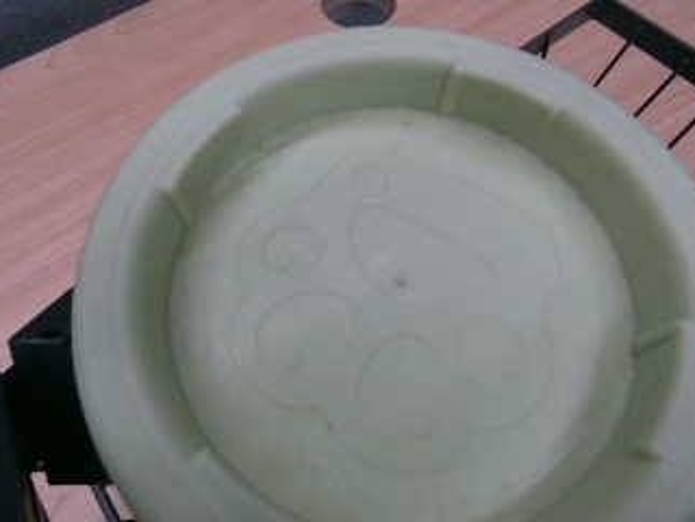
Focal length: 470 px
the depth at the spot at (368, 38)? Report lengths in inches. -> 3.4 inches
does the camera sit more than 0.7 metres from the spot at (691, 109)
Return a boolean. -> false
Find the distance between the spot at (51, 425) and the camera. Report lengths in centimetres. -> 6.6 centimetres
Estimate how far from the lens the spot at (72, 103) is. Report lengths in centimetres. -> 27.3 centimetres
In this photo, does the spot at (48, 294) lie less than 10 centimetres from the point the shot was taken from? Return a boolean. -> false
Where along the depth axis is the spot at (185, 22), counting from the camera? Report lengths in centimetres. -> 30.1 centimetres
